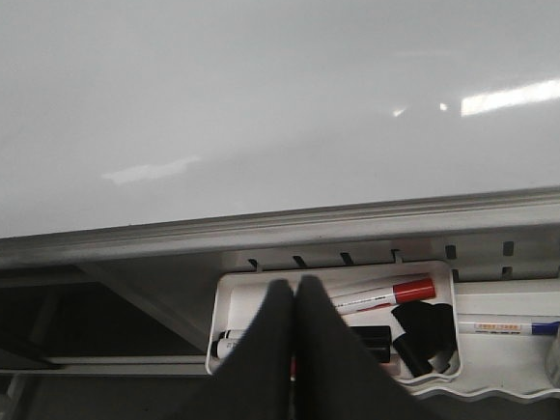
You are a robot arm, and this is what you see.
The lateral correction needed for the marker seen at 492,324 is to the right.
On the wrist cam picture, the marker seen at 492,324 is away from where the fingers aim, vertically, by 15.2cm down.
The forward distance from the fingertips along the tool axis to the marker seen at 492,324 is 19.7cm.
